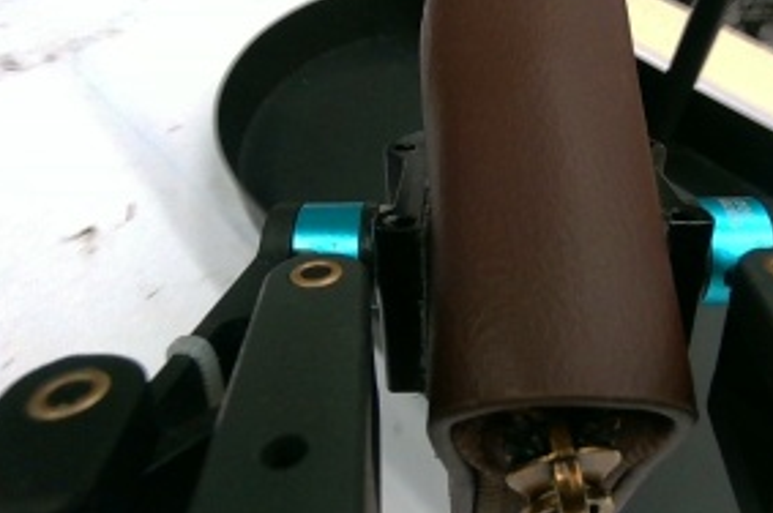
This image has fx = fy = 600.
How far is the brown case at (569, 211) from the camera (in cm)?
8.5
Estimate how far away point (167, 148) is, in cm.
24.5
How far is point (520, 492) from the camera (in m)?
0.079
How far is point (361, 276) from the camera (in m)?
0.076
